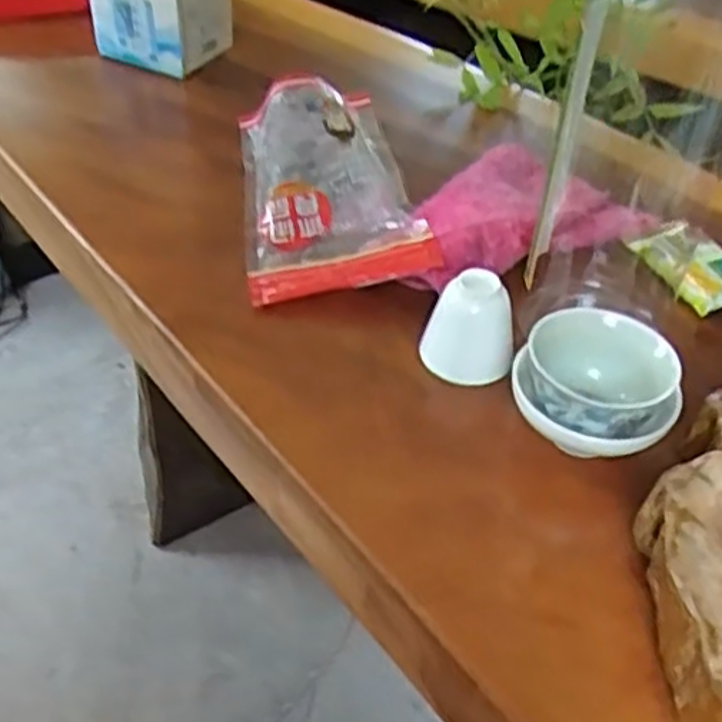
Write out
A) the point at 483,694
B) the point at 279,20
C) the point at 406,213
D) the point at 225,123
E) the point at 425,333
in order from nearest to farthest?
1. the point at 483,694
2. the point at 425,333
3. the point at 406,213
4. the point at 225,123
5. the point at 279,20

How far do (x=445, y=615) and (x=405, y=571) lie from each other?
0.029 m

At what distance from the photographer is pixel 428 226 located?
0.587 meters

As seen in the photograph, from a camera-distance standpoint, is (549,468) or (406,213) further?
(406,213)

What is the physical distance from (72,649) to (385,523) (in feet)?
2.863

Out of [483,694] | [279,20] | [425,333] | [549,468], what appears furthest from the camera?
[279,20]

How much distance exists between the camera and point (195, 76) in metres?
0.768

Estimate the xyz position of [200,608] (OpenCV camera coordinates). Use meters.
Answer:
(-0.212, 0.330, 1.187)

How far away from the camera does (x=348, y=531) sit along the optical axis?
432mm

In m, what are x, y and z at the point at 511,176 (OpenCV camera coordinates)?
(0.107, -0.129, 0.653)

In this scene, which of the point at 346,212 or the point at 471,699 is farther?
the point at 346,212

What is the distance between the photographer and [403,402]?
0.499 m

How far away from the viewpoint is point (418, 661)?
1.346 ft

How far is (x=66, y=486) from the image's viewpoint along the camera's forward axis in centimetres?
133.9

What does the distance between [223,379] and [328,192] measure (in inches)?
7.13

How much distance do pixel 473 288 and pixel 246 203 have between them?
0.201 metres

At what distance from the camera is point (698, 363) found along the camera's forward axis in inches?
22.70

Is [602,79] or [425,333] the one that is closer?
[425,333]

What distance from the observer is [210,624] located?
1169 millimetres

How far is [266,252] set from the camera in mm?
596

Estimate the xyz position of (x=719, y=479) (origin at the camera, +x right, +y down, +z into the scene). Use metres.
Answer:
(0.160, 0.053, 0.399)

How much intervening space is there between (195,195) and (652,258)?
0.315m

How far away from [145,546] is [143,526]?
3.2 centimetres
